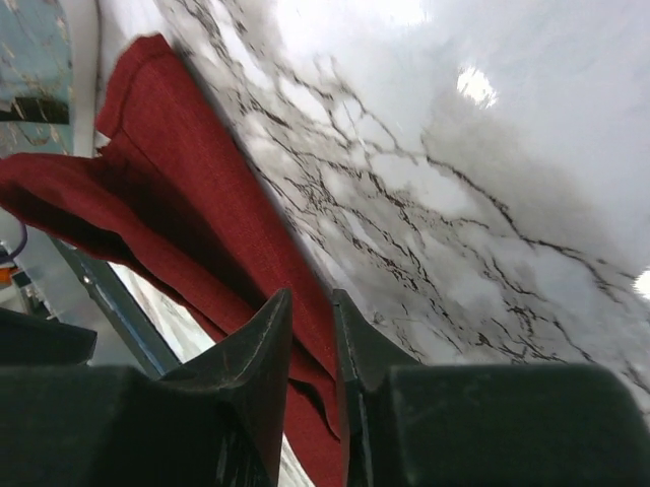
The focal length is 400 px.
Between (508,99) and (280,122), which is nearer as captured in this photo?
(508,99)

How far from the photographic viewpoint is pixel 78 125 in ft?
0.75

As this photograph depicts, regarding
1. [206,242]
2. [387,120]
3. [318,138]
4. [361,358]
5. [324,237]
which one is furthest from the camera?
[206,242]

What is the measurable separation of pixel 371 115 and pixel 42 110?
0.920 ft

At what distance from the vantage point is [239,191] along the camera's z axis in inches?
6.33

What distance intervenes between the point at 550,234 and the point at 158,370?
43.8cm

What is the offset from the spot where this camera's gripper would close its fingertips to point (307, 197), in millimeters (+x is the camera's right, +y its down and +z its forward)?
(-2, -38, 6)

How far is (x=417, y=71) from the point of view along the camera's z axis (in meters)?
0.10

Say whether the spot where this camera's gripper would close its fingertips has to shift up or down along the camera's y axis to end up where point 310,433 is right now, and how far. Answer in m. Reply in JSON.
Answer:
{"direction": "down", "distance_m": 0.075}

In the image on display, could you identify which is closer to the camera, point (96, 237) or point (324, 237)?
point (324, 237)

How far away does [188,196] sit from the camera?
7.02 inches

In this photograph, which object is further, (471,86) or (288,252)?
(288,252)

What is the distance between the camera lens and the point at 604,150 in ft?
0.28

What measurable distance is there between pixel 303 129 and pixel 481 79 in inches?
2.52

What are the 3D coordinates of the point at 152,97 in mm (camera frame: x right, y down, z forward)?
(-71, -60, 162)

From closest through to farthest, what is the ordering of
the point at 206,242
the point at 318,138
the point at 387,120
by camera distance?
the point at 387,120 < the point at 318,138 < the point at 206,242

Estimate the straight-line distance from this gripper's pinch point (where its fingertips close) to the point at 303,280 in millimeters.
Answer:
17

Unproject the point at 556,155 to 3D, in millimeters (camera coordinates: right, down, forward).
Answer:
(53, -21, 92)

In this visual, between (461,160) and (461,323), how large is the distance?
0.06 metres

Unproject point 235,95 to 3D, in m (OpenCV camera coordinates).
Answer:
(-0.036, -0.058, 0.155)

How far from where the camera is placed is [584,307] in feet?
0.34

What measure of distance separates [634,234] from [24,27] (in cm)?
32.5

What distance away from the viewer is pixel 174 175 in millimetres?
178

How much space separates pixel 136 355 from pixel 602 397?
522 millimetres

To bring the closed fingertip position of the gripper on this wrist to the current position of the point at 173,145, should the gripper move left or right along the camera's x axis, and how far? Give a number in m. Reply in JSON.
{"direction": "left", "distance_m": 0.060}

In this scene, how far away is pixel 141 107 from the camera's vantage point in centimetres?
16.8

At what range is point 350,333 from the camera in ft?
0.33
